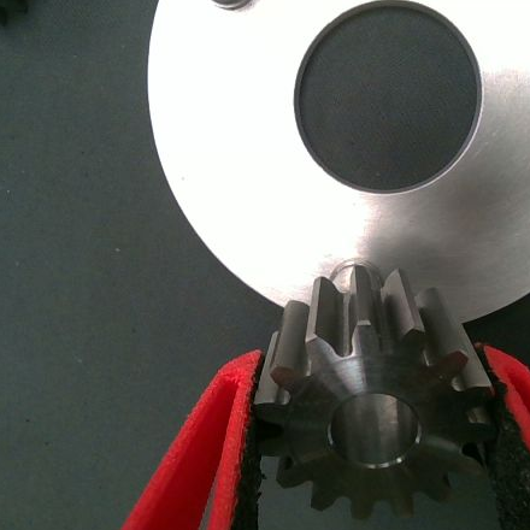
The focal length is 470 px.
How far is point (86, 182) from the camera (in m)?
0.149
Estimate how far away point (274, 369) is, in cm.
7.8
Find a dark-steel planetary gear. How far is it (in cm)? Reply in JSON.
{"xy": [375, 386], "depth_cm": 7.7}
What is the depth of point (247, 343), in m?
0.155
